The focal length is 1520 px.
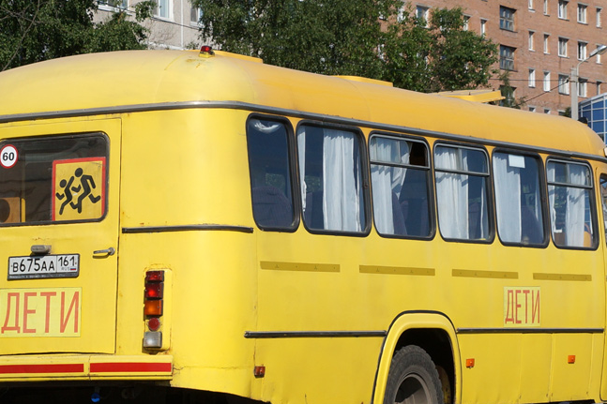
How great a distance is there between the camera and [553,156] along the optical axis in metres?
13.4

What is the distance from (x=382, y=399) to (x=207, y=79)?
8.64ft

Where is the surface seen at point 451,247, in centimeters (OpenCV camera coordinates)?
(114, 35, 1176)

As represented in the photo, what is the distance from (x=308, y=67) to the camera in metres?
48.4

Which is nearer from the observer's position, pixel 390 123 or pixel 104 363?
pixel 104 363

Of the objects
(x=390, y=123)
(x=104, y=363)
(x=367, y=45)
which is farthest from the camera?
(x=367, y=45)

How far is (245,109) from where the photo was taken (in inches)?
390

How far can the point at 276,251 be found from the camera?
993 centimetres

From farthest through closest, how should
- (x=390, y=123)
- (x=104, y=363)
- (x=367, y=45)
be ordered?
(x=367, y=45), (x=390, y=123), (x=104, y=363)

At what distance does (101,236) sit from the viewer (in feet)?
32.1

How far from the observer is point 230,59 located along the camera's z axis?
10047mm

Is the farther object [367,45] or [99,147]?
[367,45]

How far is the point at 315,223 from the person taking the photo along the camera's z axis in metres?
10.4

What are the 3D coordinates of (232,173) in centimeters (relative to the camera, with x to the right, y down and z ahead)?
(-46, -18, 973)

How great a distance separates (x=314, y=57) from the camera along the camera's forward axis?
48229mm

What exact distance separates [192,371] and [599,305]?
17.9ft

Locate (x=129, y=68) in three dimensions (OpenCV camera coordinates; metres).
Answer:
(-1.15, -0.88, 10.07)

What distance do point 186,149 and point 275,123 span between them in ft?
2.54

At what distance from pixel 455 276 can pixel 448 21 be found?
5881 cm

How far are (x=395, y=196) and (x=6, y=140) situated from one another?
9.40ft

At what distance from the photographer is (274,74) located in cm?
1029

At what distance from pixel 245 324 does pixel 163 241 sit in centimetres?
74
